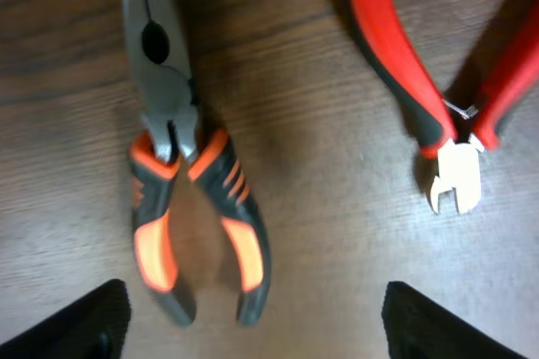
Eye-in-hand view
So is the red-handled cutters at (448, 119) left of the fingers, or right of them? right
To aim straight at the orange-and-black pliers at (233, 187), how far up or down in the end effector's frame should the gripper travel? (in centimeters) 2.2 up
By how much, and which way, is the orange-and-black pliers at (233, 187) off to the side of the gripper? (in centimeters) 0.8 to the left
Is the red-handled cutters at (448, 119) still farther away than 4 cm along the line the tool tip is pointing? Reply YES or NO. NO
On the wrist camera, does the arm need to shift up or down to be pointed dead at the red-handled cutters at (448, 119)? up
